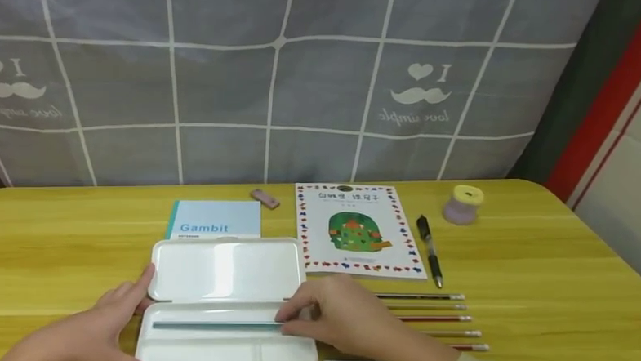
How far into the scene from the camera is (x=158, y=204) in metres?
0.602

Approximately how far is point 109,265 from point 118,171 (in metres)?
0.212

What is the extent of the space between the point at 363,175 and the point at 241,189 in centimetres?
22.0

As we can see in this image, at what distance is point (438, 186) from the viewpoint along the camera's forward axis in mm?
717

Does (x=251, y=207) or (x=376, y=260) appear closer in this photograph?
(x=376, y=260)

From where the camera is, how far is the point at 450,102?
64.7cm

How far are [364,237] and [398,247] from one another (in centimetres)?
4.8

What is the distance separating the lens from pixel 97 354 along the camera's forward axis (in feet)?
1.113

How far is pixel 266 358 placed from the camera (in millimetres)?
424

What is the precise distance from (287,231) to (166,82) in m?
0.313

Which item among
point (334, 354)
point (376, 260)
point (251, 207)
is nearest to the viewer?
point (334, 354)

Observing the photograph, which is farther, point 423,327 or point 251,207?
point 251,207

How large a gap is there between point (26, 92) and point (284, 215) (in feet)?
1.457

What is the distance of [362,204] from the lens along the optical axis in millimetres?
646

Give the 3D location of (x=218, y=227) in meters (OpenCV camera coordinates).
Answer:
(-0.157, 0.081, 0.575)

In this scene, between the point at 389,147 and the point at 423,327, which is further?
the point at 389,147

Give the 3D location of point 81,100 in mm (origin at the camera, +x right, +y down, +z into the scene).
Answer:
(-362, -137, 523)

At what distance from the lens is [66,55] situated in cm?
46.8

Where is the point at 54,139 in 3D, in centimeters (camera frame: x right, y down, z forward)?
(-43.5, -7.6, 55.6)

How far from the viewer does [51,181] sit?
61.1cm

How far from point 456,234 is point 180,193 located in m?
0.444

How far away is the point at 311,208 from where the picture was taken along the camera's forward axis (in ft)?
2.058

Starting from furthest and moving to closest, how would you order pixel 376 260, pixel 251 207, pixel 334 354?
1. pixel 251 207
2. pixel 376 260
3. pixel 334 354
